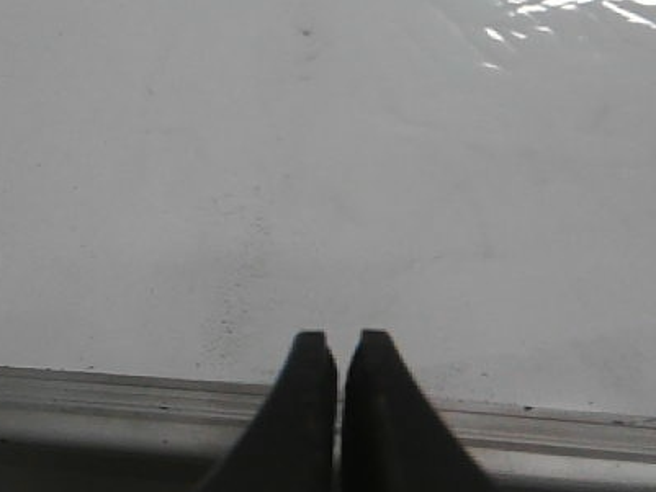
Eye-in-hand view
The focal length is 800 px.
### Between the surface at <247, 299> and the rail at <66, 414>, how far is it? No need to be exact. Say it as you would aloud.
six centimetres

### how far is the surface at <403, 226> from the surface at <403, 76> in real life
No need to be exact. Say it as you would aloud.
four centimetres

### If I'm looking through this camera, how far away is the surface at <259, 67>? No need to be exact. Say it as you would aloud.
twenty-three centimetres

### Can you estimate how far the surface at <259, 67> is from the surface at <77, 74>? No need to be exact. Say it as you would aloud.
six centimetres

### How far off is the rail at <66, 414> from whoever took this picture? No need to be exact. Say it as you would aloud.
twenty-two centimetres

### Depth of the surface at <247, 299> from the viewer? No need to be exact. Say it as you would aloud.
twenty-two centimetres

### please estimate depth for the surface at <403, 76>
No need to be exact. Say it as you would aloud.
twenty-three centimetres

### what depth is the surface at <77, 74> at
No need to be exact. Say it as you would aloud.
twenty-four centimetres

